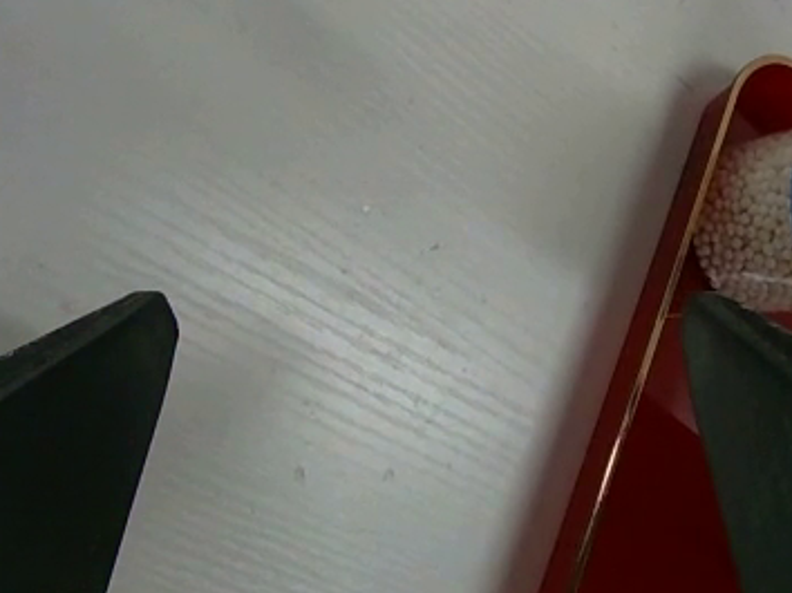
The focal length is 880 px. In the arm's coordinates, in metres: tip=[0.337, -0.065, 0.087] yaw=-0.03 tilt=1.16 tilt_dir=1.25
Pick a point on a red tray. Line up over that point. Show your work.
Red tray: pixel (638, 567)
Where the gripper would land: (261, 334)
Gap right in the image ≈ 0.119 m
Gap up in the image ≈ -0.066 m
Image right, in the arm's axes = (cos(yaw), sin(yaw)) = (cos(-0.03), sin(-0.03)) = (1.000, -0.030)
Image up, in the arm's axes = (-sin(yaw), cos(yaw)) = (0.030, 1.000)
Move = gap right × image right + gap up × image up = 0.119 × (1.000, -0.030) + (-0.066) × (0.030, 1.000) = (0.117, -0.070) m
Goal = tip + move = (0.337, -0.065) + (0.117, -0.070) = (0.454, -0.135) m
Distance to move = √(0.117² + (-0.070)²) = 0.136 m
Already lined up (within 0.02 m)? 0.136 ≥ 0.02, so no
